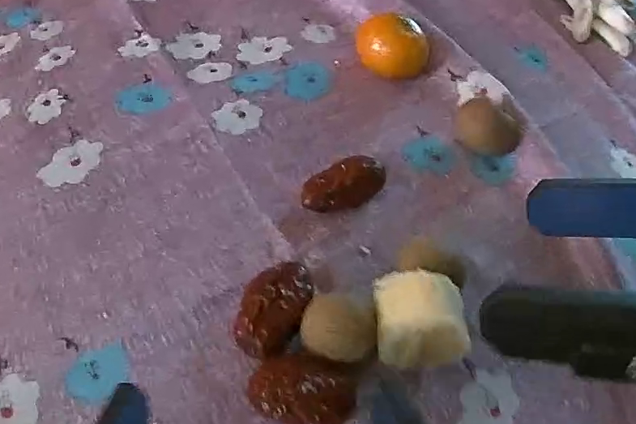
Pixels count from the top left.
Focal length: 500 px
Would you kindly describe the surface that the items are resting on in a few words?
A pinkish-purple floral cloth
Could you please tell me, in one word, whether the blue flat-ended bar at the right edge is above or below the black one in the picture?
Above
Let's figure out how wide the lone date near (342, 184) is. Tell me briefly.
Somewhere near 0.018 metres.
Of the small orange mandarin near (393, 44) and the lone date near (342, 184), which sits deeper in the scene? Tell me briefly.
The small orange mandarin, by depth.
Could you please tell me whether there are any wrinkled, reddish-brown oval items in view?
Yes, there are wrinkled, reddish-brown oval items in view.
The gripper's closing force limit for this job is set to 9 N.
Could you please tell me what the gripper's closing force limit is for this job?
The gripper's closing force limit is 9 N.
